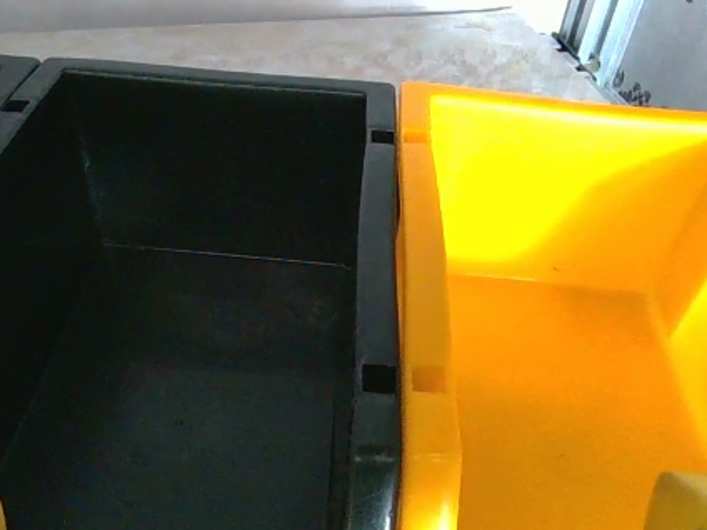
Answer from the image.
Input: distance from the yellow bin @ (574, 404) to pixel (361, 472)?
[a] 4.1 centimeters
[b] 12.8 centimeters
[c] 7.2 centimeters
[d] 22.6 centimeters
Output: [b]
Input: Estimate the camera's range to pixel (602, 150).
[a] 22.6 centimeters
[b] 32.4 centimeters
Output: [a]
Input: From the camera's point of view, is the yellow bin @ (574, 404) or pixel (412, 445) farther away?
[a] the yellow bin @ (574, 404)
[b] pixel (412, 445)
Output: [a]
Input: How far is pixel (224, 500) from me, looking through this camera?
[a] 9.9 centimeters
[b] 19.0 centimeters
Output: [b]
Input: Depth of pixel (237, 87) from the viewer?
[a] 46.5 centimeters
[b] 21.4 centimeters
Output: [b]
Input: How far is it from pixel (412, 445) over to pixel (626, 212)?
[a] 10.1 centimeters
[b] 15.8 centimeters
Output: [b]
